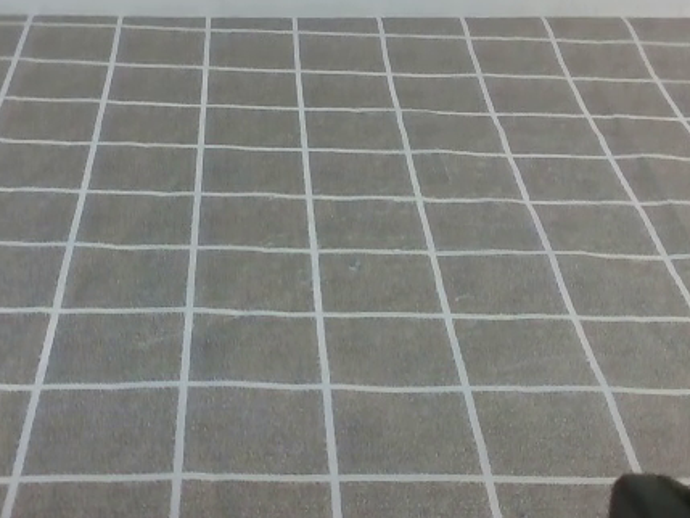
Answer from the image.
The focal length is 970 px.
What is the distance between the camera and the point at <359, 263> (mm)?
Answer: Approx. 399 mm
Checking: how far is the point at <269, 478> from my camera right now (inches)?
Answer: Approx. 12.3 in
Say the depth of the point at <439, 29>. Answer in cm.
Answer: Approx. 56.6 cm
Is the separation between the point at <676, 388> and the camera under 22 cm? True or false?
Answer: False
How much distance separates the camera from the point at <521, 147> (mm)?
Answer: Approx. 475 mm
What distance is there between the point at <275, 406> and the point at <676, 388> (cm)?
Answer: Approx. 14.5 cm
